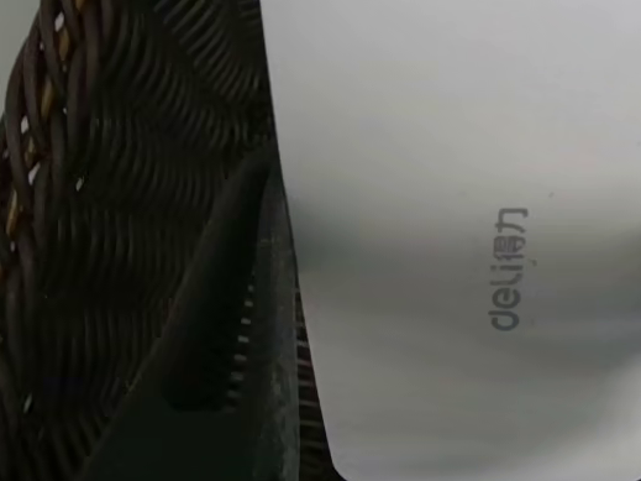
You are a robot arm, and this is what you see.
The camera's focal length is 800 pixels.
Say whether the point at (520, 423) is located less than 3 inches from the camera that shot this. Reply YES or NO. NO
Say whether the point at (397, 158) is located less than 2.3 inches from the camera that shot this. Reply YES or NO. NO
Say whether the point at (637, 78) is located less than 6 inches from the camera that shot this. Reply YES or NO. YES
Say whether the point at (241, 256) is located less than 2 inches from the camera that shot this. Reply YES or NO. NO
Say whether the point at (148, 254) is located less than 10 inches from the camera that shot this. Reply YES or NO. YES
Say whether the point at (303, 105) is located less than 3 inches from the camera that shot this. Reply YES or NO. NO
